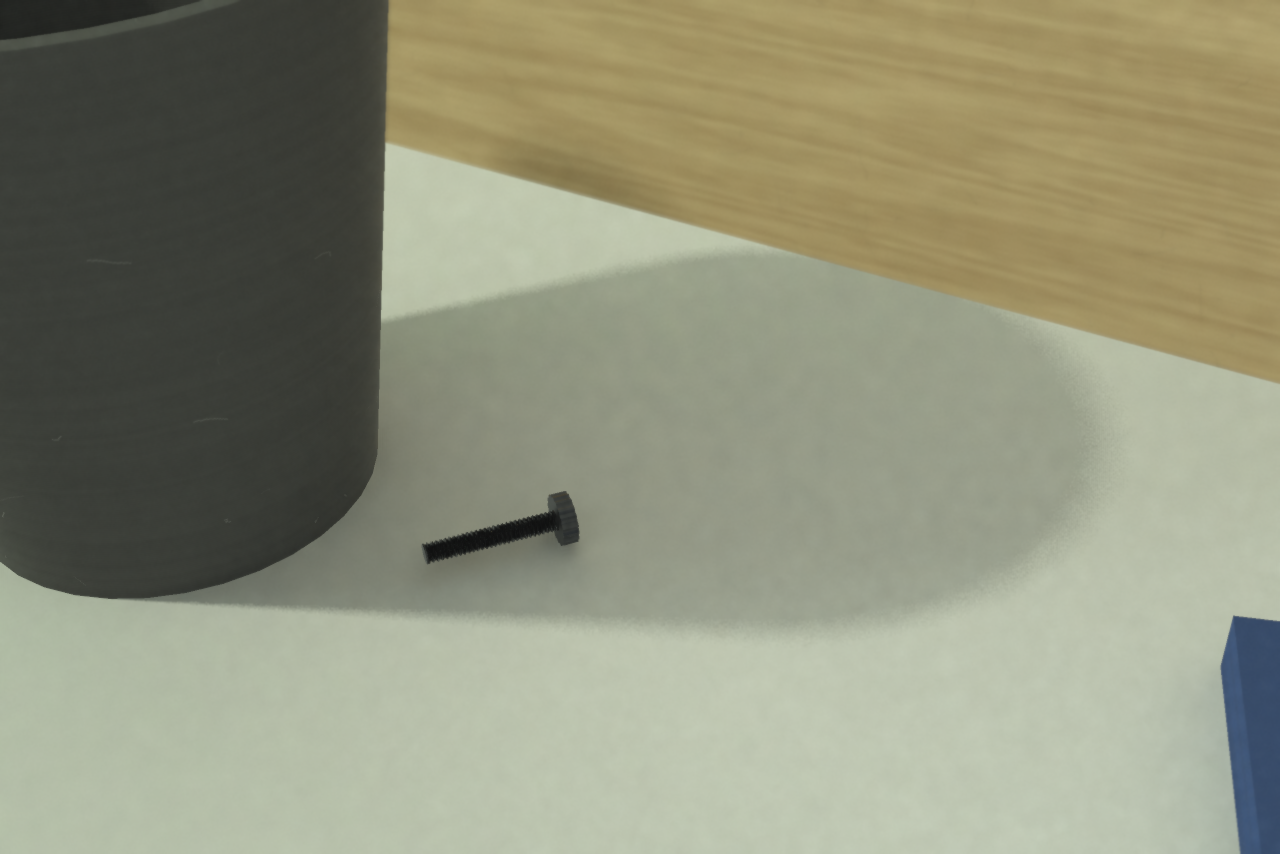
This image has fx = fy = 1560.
Measured from the camera, the bolt at [511, 531] is 20.9 cm away.
The front-to-back separation from pixel [1126, 537] back to pixel [386, 396] is 3.4 cm.
The camera sees pixel [186, 305] at a depth of 17.8 cm.
Between pixel [27, 30] and pixel [595, 687], the object deeper in the scene is pixel [27, 30].
